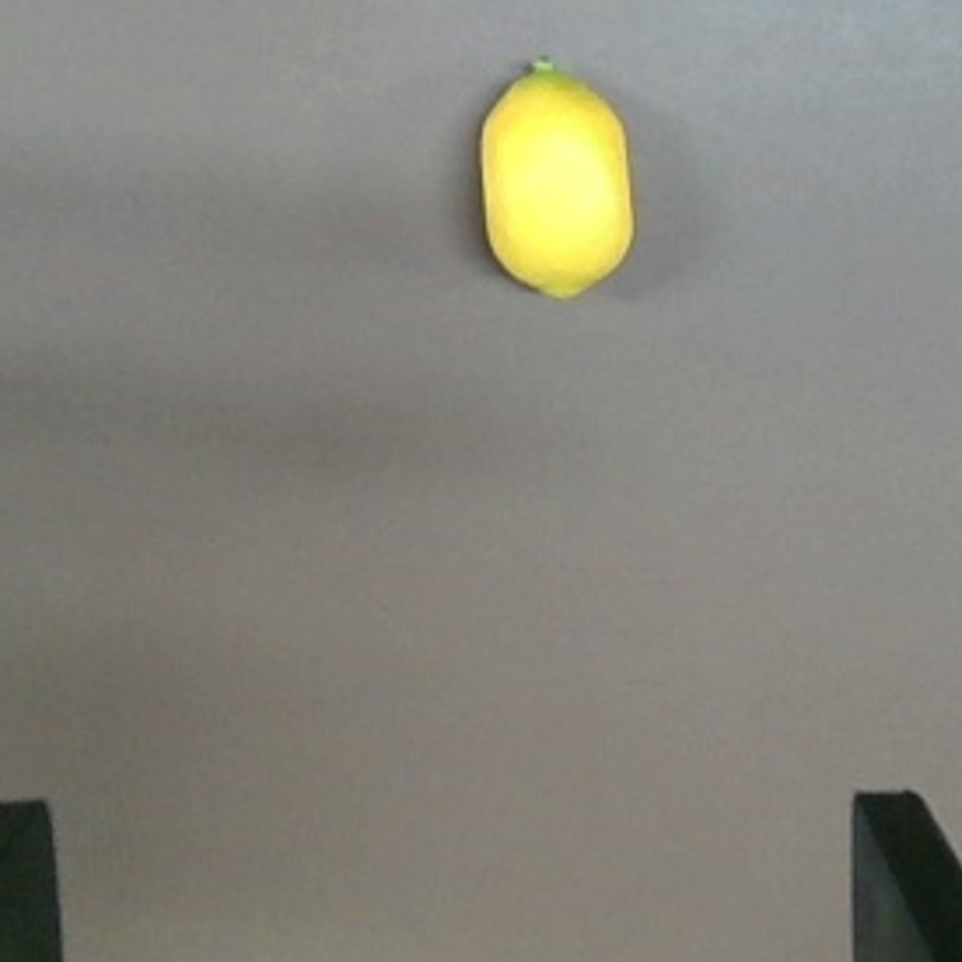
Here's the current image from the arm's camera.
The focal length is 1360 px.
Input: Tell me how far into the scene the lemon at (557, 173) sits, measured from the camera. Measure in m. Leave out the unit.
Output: 0.504
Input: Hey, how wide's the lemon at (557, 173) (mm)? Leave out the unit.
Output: 54
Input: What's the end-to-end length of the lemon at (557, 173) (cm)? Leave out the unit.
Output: 9.1
